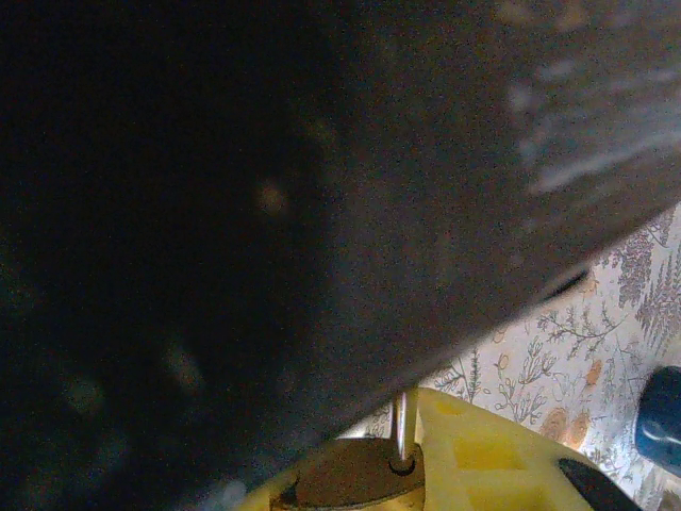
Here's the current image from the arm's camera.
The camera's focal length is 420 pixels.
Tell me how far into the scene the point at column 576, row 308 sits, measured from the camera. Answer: 230 mm.
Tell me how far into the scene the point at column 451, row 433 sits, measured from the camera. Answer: 70 mm.
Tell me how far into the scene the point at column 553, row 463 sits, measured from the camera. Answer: 60 mm.
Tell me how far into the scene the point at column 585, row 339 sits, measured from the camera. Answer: 246 mm.
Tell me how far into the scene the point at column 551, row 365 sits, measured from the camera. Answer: 224 mm.
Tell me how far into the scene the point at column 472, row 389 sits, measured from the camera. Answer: 180 mm.
